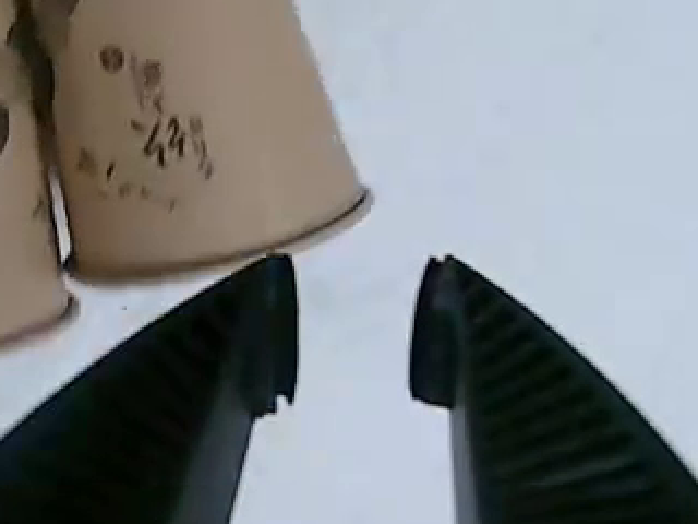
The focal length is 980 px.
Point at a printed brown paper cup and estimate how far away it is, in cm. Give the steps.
Position in the image: (173, 94)
Endpoints: (54, 86), (306, 37)
Size in pixels = √((306 − 54)² + (86 − 37)²) = 257 px
True size ≈ 5.8 cm
Depth = focal length × true size / size in pixels = 980 × 5.8 / 257 = 22.1 cm
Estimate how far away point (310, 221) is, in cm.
21.9
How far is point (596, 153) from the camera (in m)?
0.307
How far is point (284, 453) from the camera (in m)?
0.299
